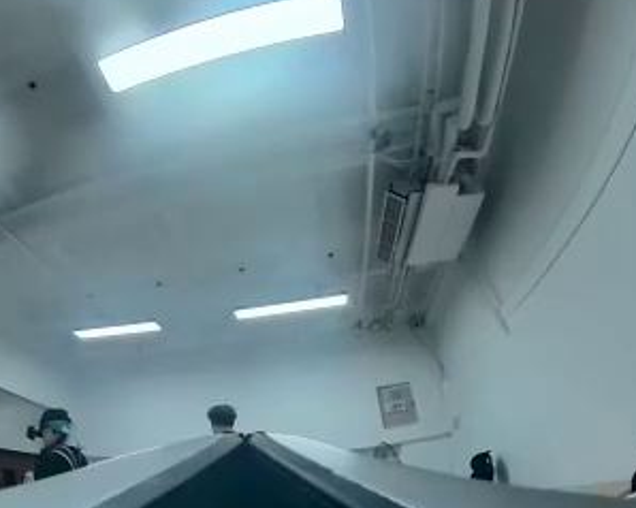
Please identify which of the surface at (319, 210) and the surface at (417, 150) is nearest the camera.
surface at (417, 150)
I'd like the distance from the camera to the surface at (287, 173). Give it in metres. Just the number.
2.75
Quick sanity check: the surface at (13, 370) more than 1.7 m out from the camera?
Yes
